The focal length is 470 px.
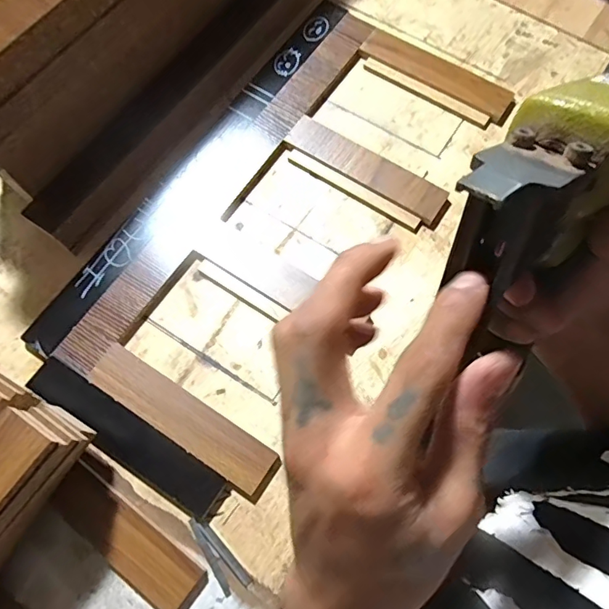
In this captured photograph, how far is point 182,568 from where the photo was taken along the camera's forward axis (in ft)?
1.807

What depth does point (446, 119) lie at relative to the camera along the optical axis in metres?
0.804

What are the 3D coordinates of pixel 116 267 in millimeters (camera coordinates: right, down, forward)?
(-271, -53, 695)

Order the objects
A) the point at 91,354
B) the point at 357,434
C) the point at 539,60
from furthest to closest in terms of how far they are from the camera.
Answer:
the point at 539,60
the point at 91,354
the point at 357,434

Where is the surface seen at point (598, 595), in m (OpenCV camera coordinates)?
(0.124, 0.123, 0.192)

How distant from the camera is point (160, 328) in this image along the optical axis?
0.680 meters

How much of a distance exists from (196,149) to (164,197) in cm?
10.1

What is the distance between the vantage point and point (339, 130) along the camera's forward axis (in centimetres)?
81.2

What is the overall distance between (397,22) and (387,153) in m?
0.299

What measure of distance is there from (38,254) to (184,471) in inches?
16.07

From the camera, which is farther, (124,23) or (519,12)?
(519,12)

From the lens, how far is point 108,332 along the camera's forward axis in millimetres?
663

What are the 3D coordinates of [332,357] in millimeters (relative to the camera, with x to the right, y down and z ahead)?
(10, 19, 169)

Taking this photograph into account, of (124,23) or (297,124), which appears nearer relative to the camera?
(124,23)

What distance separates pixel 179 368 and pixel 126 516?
0.195m

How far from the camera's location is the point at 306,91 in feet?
2.668

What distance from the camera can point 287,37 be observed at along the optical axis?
0.855m

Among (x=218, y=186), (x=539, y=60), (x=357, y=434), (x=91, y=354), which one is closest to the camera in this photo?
(x=357, y=434)

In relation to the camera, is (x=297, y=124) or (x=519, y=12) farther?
(x=519, y=12)

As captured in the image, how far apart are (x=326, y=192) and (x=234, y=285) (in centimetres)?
21.5

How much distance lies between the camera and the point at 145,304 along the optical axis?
0.682m

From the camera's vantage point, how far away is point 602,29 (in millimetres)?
882

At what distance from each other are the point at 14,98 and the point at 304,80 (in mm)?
443
